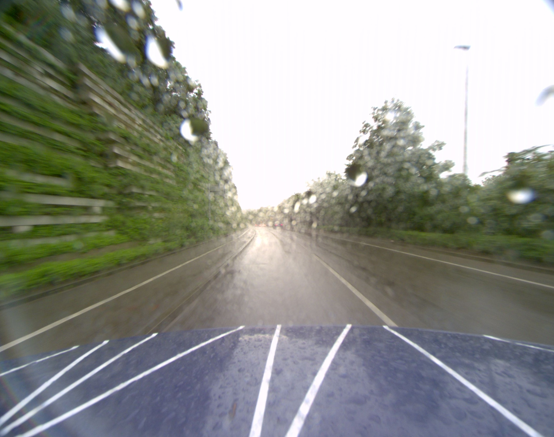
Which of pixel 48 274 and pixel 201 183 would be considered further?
pixel 201 183

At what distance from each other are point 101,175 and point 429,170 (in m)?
16.4

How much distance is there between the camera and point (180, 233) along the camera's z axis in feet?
39.1

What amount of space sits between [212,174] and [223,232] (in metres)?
17.1

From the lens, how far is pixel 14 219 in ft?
16.7

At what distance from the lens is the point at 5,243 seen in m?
4.95

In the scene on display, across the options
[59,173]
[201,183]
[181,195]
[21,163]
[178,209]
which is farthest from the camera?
[201,183]

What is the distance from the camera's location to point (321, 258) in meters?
8.42

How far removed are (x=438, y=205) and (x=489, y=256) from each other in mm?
5312

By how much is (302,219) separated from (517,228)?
31056 mm

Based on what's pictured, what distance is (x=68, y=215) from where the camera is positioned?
666cm

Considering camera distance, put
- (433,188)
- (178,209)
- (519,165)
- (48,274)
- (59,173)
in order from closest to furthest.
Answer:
(48,274), (59,173), (519,165), (433,188), (178,209)

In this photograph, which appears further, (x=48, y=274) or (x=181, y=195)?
(x=181, y=195)

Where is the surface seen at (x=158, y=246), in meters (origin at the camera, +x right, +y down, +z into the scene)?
(-5.25, 1.23, 9.27)

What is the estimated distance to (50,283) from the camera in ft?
14.3

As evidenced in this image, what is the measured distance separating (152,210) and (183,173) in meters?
7.70

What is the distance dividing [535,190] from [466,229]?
2467 mm

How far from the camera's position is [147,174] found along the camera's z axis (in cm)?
1131

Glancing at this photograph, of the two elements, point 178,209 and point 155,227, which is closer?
point 155,227

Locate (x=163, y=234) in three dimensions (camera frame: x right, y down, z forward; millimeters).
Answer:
(-5711, 783, 10452)

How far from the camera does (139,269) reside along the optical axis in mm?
6688

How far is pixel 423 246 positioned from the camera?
360 inches

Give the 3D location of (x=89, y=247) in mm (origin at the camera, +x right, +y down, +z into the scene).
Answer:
(-5705, 895, 6367)
